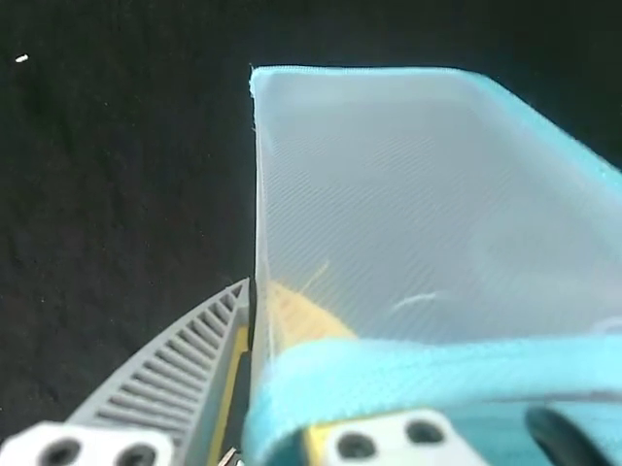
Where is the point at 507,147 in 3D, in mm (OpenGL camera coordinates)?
(91, 35, -194)

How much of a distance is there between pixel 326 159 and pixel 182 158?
9.0 cm

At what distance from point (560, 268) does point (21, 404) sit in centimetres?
30.9

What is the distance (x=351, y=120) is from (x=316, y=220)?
56mm

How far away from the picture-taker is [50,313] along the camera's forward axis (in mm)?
263

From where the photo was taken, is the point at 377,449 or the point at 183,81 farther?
the point at 183,81

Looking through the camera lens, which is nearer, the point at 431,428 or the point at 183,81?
the point at 431,428

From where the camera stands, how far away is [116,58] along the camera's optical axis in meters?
0.235

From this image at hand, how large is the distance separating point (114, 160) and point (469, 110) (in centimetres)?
18.6

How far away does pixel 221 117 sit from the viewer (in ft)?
0.788

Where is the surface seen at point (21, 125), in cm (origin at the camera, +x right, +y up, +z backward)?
(-15.2, 5.5, -24.2)

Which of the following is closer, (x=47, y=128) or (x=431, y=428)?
(x=431, y=428)

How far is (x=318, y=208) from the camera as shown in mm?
187

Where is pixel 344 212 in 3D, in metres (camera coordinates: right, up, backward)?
(0.018, 0.006, -0.186)

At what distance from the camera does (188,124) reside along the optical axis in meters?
0.241

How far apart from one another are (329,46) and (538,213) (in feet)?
0.432

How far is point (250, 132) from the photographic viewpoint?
0.792ft

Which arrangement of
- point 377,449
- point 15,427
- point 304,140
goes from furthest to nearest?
point 15,427
point 304,140
point 377,449

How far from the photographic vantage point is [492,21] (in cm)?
23.1

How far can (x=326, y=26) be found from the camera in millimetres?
231

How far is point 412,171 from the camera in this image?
7.71 inches

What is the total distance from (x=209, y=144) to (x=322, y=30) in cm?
8.4

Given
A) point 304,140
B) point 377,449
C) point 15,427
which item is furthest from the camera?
point 15,427
